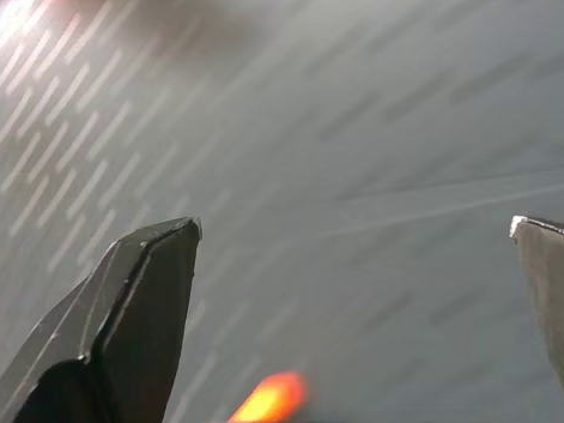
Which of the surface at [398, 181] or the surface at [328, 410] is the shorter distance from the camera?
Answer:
The surface at [398, 181]
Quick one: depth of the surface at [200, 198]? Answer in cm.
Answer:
20.6cm
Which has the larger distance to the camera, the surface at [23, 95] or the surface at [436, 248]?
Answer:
The surface at [23, 95]
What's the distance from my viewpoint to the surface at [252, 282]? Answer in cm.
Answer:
19.8cm
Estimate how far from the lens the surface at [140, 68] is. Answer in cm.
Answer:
21.3cm
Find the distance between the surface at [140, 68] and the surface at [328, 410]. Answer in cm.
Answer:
16.5cm
